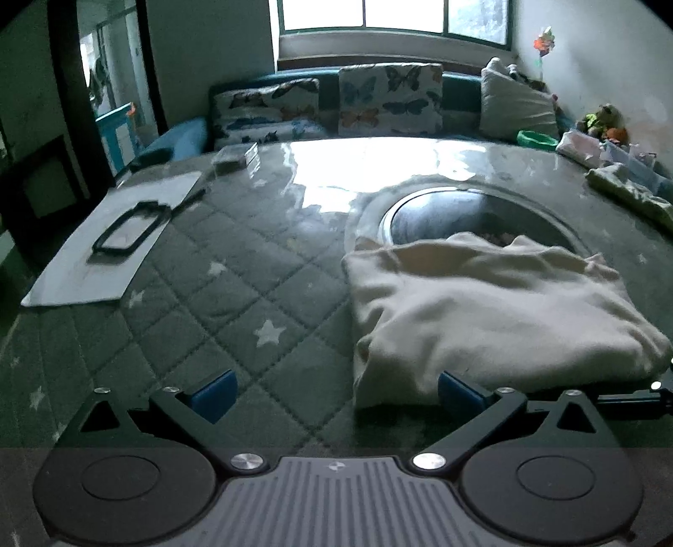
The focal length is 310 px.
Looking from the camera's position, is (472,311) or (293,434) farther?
(472,311)

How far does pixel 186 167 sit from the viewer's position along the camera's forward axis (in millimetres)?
478

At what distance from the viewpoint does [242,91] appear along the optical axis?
54.93 inches

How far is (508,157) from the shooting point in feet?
1.582

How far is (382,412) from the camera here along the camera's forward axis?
176 millimetres

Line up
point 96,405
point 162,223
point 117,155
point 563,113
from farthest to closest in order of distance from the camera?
point 117,155 > point 563,113 > point 162,223 > point 96,405

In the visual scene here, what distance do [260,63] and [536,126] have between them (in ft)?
5.681

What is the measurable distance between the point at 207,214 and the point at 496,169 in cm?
43.8

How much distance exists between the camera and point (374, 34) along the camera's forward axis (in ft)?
5.766

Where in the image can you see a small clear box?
(235, 158)

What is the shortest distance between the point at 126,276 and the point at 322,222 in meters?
0.218

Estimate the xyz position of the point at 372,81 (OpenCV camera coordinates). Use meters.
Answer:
(0.183, -1.178, 1.423)

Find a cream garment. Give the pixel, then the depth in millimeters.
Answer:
[484, 307], 196 millimeters

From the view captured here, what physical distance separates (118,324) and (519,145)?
1885 mm

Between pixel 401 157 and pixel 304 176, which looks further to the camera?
pixel 401 157

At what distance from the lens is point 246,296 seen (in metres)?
0.248

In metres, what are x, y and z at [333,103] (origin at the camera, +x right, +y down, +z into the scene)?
(-0.036, -1.090, 1.532)

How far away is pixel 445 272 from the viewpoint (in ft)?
0.804

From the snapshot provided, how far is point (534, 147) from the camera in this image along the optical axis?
1300mm

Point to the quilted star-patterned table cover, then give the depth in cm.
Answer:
(235, 269), 27.3 cm
